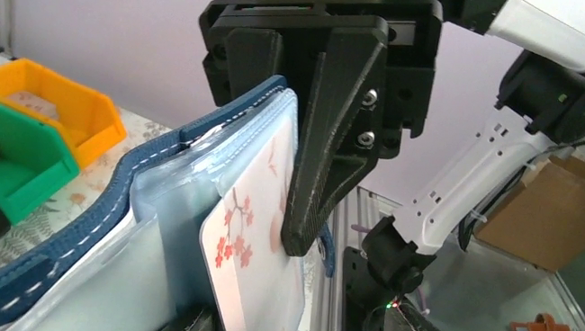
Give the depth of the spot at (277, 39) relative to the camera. Approximately 14.7cm.
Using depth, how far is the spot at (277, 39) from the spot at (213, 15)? My estimate is 4.1cm.
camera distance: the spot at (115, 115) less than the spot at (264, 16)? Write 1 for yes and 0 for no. 0
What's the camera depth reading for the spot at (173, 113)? Close to 81.0cm.
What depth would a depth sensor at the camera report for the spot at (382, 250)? About 51.0cm.
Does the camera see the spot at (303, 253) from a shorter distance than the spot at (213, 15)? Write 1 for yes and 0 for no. 1
